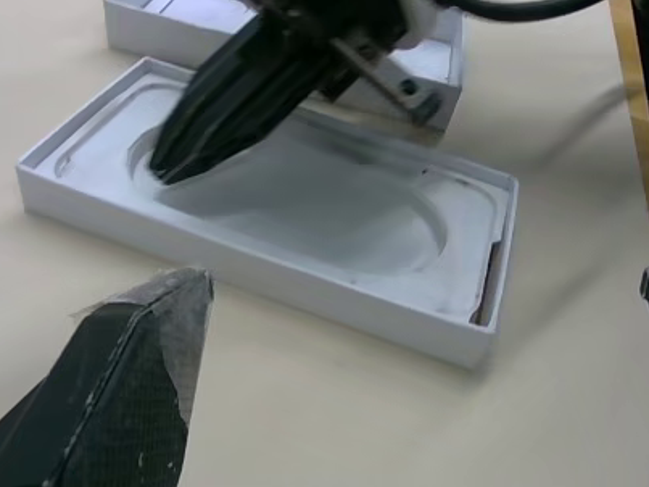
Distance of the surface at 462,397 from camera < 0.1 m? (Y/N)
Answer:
N
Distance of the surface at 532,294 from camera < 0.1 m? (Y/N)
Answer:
N
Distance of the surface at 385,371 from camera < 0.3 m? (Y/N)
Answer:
Y
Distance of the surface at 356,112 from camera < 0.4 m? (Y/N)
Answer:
Y
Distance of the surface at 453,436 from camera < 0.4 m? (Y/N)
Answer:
Y
